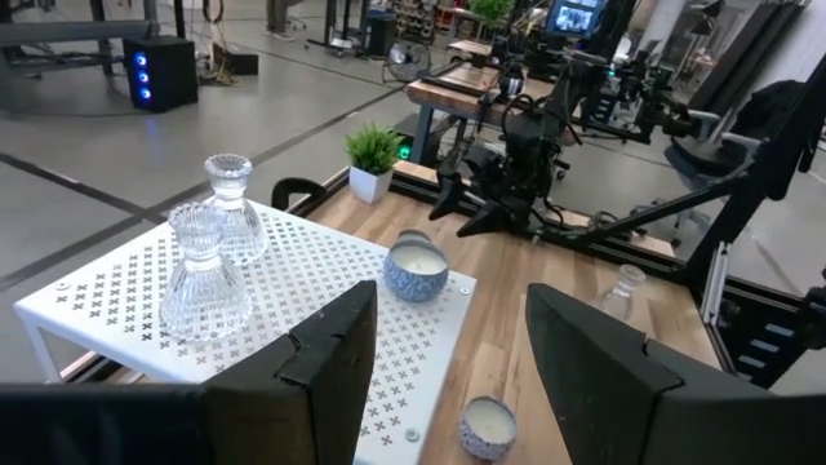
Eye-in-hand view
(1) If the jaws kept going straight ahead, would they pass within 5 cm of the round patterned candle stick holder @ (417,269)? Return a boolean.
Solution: false
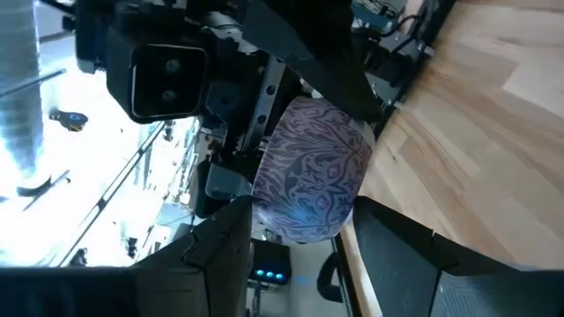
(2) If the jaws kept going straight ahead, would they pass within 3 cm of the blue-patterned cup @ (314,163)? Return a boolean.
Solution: true
